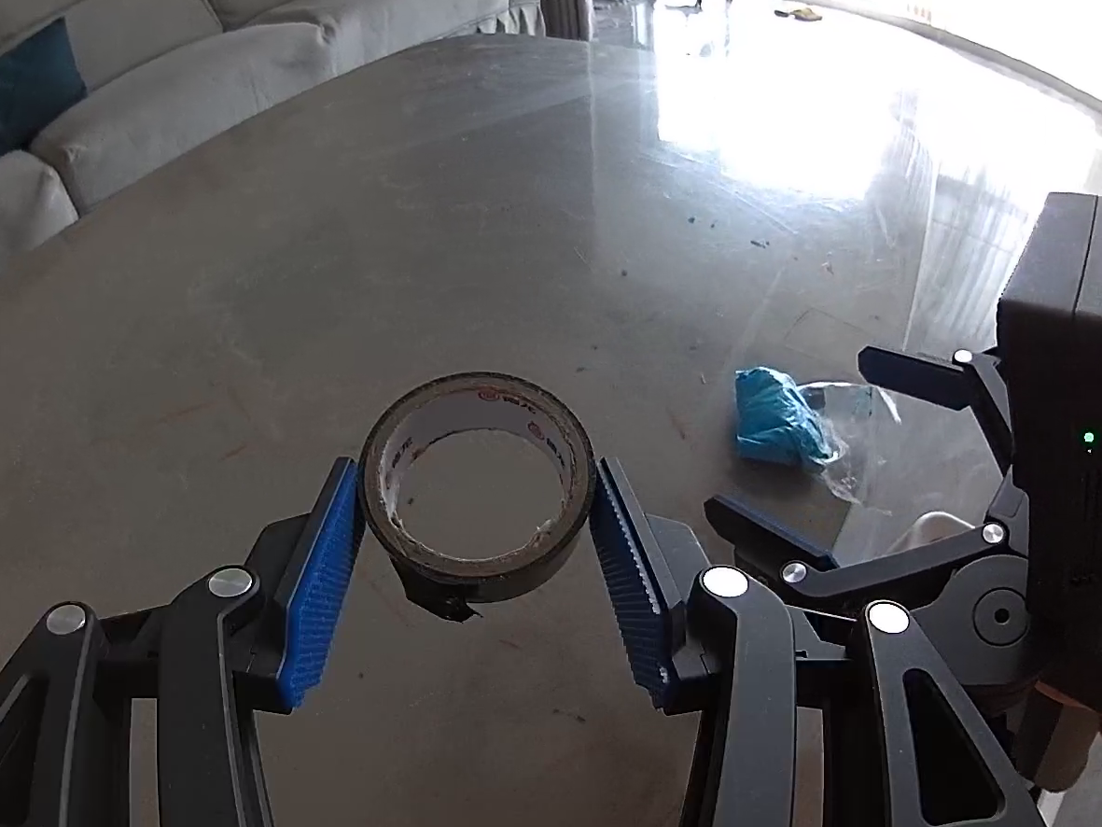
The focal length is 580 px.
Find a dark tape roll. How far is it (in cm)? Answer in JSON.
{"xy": [451, 405], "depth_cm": 12.8}
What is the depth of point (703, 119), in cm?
44.4
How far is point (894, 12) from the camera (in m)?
2.252
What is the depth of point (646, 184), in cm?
36.9
